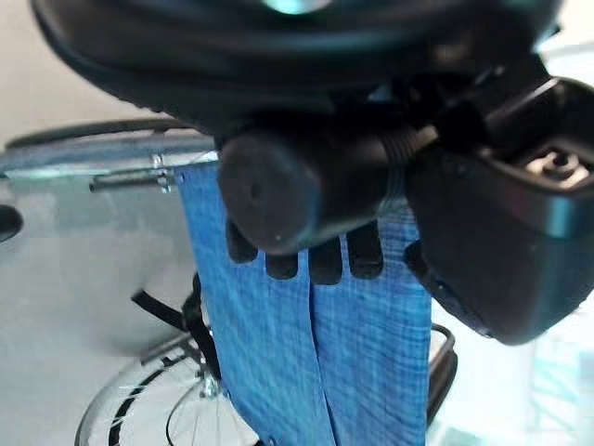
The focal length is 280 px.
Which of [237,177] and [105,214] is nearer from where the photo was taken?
[237,177]

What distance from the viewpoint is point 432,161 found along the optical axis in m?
0.060

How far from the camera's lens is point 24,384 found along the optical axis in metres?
0.565

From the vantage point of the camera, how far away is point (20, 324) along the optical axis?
56.0 centimetres

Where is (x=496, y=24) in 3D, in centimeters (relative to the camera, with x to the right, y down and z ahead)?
(3.1, -3.5, 4.6)

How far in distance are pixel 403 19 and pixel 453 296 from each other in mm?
64

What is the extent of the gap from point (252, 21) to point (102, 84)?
0.118 feet

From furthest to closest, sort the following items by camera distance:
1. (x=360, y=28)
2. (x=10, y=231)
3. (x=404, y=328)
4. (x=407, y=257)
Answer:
(x=10, y=231) > (x=404, y=328) > (x=407, y=257) > (x=360, y=28)

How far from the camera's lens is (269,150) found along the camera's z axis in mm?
59

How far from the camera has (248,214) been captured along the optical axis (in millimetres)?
72

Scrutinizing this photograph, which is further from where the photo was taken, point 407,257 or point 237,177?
point 407,257

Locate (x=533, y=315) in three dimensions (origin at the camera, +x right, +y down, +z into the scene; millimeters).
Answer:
(47, 17, 59)

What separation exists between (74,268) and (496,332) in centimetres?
79.6

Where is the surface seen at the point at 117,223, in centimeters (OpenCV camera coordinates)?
(-46.6, -2.3, 67.6)

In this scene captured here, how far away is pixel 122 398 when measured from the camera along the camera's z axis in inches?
26.74

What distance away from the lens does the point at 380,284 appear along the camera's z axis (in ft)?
0.595

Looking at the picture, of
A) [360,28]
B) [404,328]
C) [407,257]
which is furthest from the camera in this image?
[404,328]

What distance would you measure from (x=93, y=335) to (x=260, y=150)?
81.7 cm

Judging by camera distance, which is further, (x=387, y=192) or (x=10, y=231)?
(x=10, y=231)

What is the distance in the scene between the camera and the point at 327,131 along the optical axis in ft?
0.202

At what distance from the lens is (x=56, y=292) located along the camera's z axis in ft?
1.970

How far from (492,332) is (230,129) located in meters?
0.080

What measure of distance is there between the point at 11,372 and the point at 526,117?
2.854 feet
